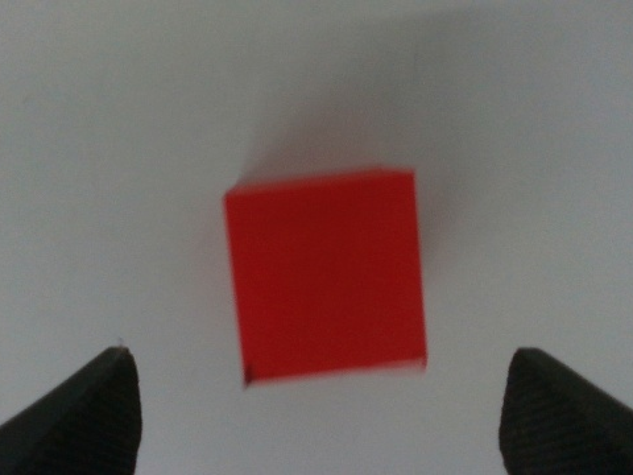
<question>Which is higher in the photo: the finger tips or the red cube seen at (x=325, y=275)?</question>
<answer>the red cube seen at (x=325, y=275)</answer>
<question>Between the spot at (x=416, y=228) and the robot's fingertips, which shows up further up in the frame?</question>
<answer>the spot at (x=416, y=228)</answer>
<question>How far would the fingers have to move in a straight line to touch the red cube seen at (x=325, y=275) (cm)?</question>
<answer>4.3 cm</answer>
